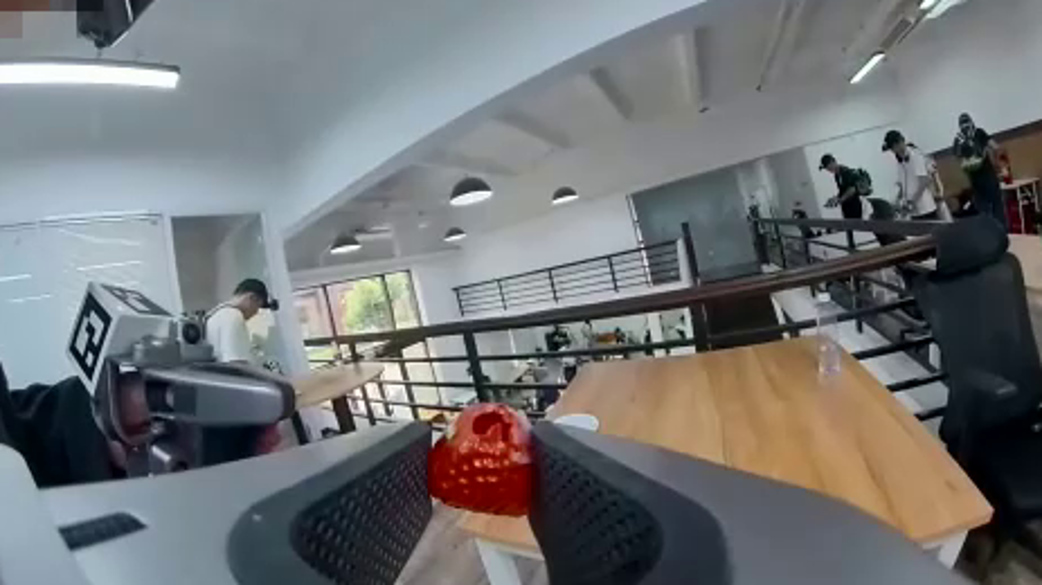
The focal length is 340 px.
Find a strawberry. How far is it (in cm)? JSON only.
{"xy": [484, 460], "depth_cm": 7.6}
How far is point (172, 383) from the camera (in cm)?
18.4
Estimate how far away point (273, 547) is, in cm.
3.2
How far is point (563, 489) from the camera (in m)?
0.063
